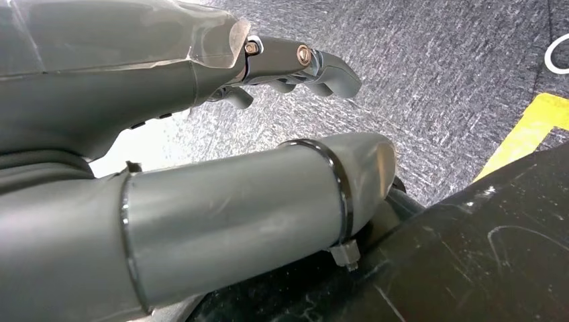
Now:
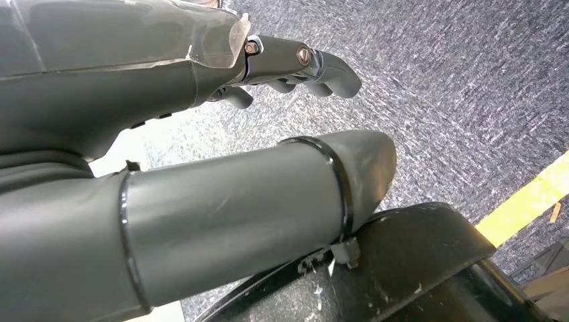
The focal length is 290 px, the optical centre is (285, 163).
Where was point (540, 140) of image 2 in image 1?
[480, 135]
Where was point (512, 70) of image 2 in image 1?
[446, 79]
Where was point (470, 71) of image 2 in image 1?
[412, 85]
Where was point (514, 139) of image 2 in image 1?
[459, 137]
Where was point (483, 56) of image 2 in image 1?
[420, 71]
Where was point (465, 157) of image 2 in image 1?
[422, 160]
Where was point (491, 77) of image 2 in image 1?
[430, 88]
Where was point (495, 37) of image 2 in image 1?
[426, 54]
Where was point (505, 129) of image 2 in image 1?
[450, 131]
